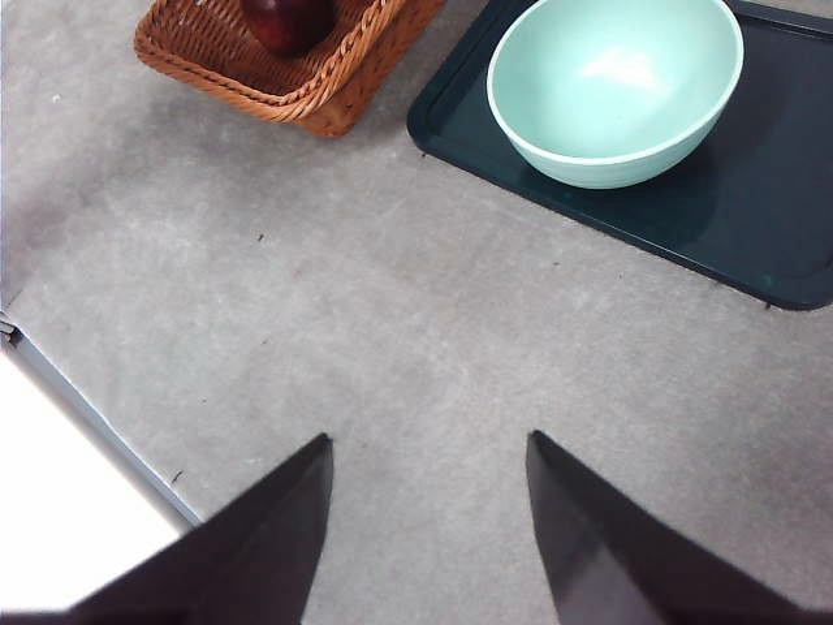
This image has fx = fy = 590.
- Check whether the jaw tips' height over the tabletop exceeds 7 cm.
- Yes
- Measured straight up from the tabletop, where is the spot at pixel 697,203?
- 0 cm
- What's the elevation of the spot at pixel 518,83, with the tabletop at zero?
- 4 cm
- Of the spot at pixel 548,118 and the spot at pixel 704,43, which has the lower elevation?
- The spot at pixel 548,118
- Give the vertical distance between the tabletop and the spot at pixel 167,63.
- 6 cm
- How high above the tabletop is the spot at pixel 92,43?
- 0 cm
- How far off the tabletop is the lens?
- 29 cm
